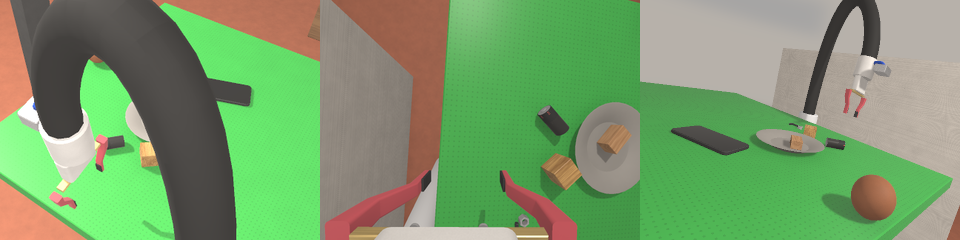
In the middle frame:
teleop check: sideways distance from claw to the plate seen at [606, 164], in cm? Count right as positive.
+26.3
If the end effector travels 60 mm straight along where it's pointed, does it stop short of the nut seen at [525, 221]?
yes
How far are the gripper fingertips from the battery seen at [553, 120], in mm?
169
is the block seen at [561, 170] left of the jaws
no
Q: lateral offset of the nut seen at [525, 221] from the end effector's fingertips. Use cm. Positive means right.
+9.6
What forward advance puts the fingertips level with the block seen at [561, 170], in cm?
7.0
